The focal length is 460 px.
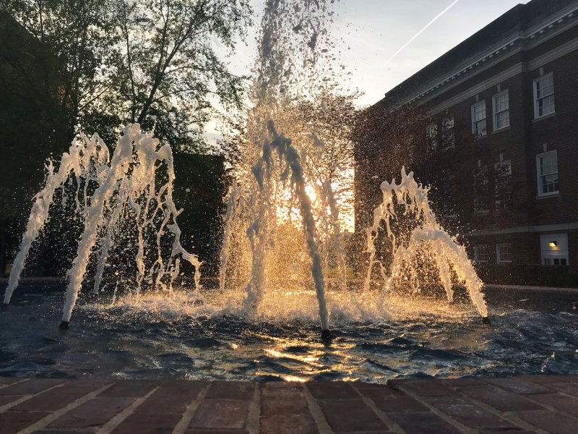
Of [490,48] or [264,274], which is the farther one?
[490,48]

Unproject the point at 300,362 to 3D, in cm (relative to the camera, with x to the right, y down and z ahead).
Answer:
(11, 137, 431)

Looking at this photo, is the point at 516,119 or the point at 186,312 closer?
the point at 186,312

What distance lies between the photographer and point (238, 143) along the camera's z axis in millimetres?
25021

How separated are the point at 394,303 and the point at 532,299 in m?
4.24

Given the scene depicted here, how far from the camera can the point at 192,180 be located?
20.9 meters

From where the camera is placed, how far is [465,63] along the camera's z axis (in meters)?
24.2

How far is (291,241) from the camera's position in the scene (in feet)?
46.4

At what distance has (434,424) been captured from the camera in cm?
229

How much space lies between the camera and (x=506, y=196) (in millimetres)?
18767

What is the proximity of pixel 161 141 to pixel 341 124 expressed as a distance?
1000 cm

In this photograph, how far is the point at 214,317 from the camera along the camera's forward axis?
24.0 feet

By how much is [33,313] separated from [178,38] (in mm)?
17080

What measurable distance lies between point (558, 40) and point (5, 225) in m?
24.7

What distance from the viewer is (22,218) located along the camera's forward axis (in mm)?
17555

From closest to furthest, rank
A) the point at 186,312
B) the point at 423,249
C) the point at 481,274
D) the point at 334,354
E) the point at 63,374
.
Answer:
the point at 63,374, the point at 334,354, the point at 186,312, the point at 423,249, the point at 481,274

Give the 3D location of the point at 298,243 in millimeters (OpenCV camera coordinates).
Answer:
(312, 841, 14559)

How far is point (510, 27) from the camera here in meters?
21.8

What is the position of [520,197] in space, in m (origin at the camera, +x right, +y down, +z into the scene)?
(10.35, -0.86, 20.23)

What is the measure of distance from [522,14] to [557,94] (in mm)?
4683

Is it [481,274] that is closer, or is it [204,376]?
[204,376]

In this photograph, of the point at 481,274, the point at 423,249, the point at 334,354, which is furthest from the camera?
the point at 481,274

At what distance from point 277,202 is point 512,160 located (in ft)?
51.5
